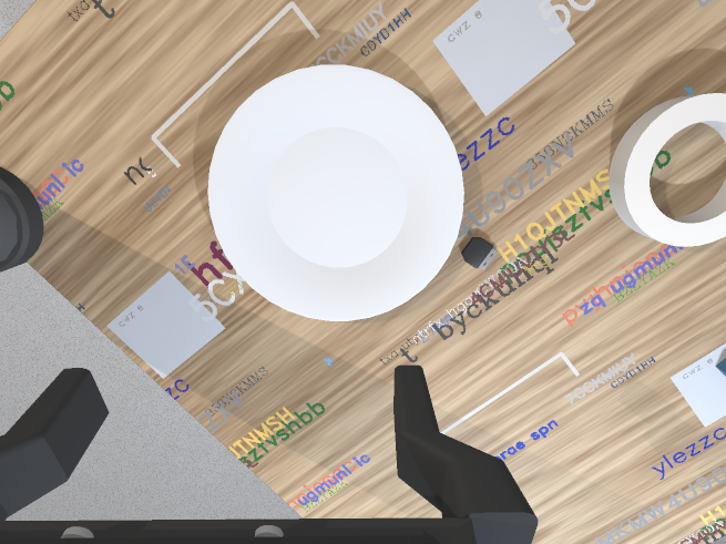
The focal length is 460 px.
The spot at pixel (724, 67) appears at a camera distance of 34.3 centimetres.
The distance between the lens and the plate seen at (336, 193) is 37.3 centimetres.
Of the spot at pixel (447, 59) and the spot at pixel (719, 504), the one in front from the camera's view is the spot at pixel (447, 59).
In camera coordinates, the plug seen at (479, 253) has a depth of 38.2 centimetres.
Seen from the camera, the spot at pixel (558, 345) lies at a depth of 41.3 centimetres.
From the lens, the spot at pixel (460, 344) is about 41.4 centimetres away.
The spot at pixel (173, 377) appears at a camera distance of 42.9 centimetres.
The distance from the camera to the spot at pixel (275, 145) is 36.0 centimetres.
